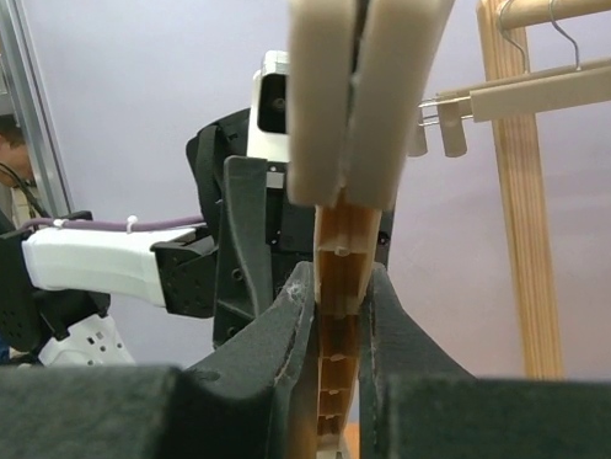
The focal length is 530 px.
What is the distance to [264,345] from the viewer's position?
0.290 feet

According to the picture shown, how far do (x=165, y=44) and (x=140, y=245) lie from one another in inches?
16.27

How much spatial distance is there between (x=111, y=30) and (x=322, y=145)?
0.785 meters

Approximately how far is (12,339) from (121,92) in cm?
37.2

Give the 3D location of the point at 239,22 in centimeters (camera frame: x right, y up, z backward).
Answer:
(-8.9, 28.3, -72.4)

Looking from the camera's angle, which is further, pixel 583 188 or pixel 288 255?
pixel 583 188

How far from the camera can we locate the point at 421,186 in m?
0.742

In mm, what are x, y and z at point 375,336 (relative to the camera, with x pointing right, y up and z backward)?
(12, -19, -92)

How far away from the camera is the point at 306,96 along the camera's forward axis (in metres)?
0.067

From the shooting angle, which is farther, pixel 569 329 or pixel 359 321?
pixel 569 329

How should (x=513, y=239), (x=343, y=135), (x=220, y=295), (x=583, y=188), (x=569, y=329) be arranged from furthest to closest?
1. (x=569, y=329)
2. (x=583, y=188)
3. (x=513, y=239)
4. (x=220, y=295)
5. (x=343, y=135)

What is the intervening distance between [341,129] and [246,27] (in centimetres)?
71.1

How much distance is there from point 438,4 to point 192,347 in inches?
33.85

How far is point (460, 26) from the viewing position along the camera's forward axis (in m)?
0.665

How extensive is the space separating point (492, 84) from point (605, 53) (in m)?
0.307

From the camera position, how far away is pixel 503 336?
2.593ft

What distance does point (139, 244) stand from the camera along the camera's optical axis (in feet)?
1.464

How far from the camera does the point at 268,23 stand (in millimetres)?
717

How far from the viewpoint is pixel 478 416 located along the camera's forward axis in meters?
0.031

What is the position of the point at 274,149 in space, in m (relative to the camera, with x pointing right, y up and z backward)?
(-0.018, 0.051, -0.336)

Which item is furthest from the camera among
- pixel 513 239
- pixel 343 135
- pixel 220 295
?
pixel 513 239

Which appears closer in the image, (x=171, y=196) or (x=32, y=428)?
(x=32, y=428)

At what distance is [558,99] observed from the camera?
1.407 ft
